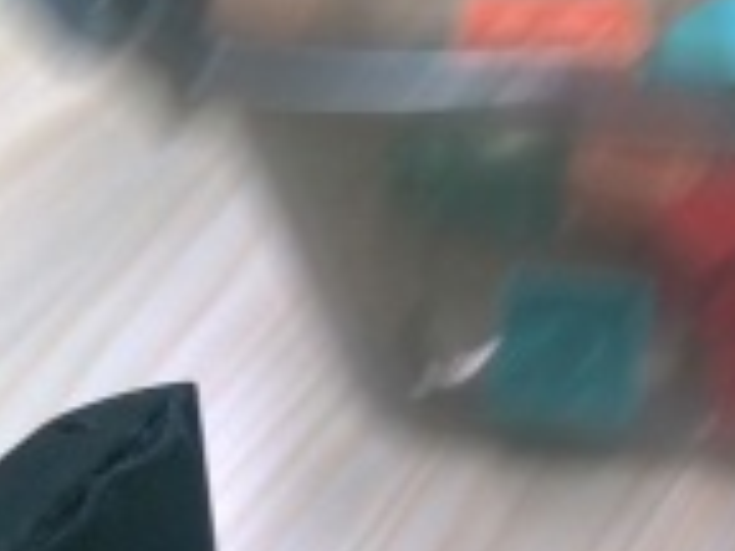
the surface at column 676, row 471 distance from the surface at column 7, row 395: 157 millimeters.
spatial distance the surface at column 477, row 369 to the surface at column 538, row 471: 38 millimeters.
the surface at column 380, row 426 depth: 260 millimeters.
